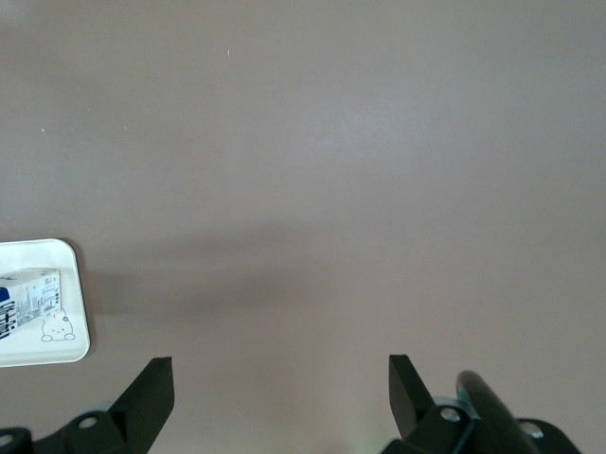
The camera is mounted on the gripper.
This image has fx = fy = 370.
depth reading for point (x=487, y=269): 61.5 centimeters.
depth reading for point (x=134, y=217): 60.9 centimeters.
camera depth of point (x=308, y=54): 56.6 centimeters.
point (x=254, y=346) depth value: 64.2 centimeters.
point (x=367, y=370) camera range: 64.6 centimeters.
point (x=562, y=120) distance to camera: 57.6 centimeters.
